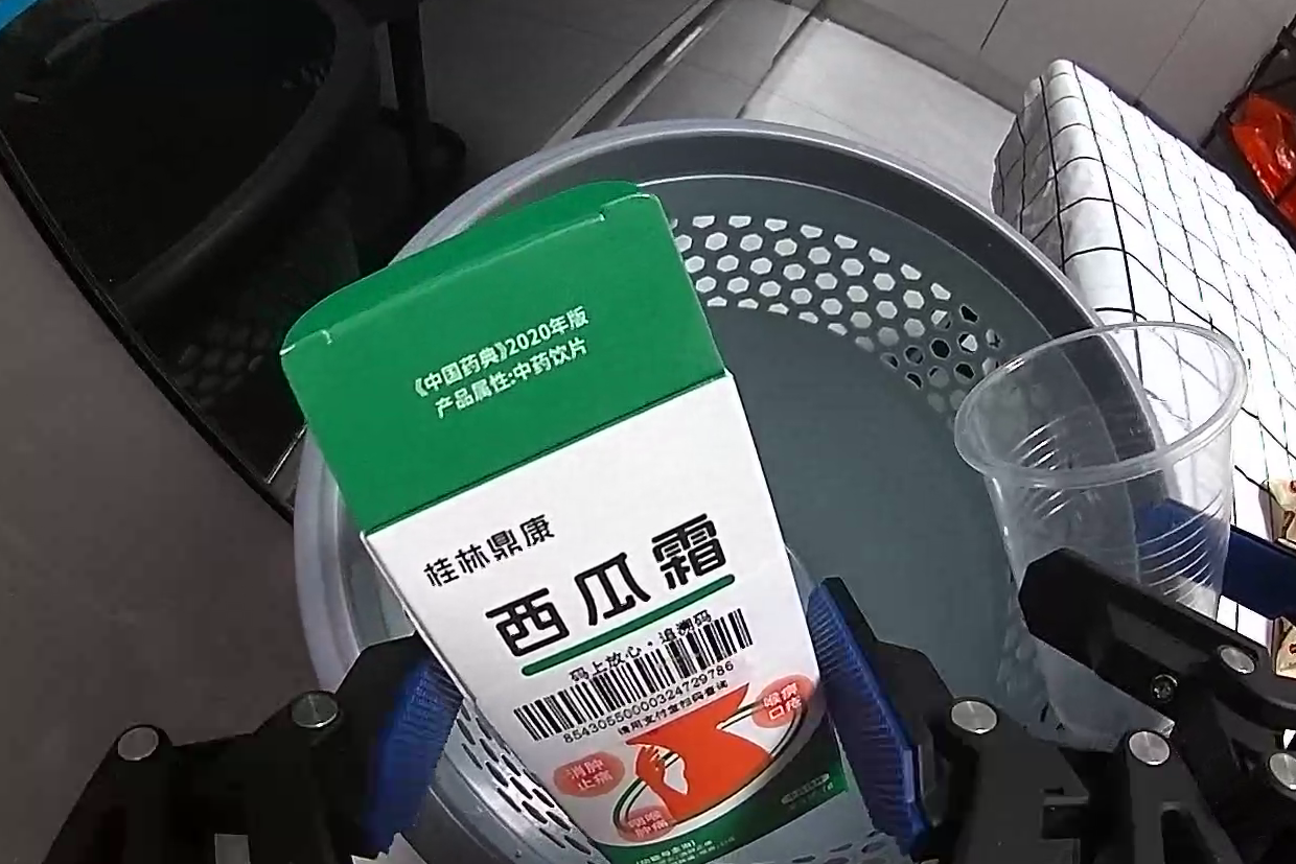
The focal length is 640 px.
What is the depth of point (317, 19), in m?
0.119
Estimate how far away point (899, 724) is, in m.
0.074
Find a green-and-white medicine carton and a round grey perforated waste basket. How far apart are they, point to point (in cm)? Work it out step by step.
Green-and-white medicine carton: pixel (562, 510), depth ≈ 7.6 cm
Round grey perforated waste basket: pixel (855, 186), depth ≈ 21.6 cm
Offset in the image plane ≈ 13.2 cm
Depth offset = 21.6 − 7.6 = 14.0 cm
Straight-line distance = √(offset in the image plane² + depth offset²) = √(13.2² + 14.0²) = 19.2 cm
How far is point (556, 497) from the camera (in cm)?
7.6
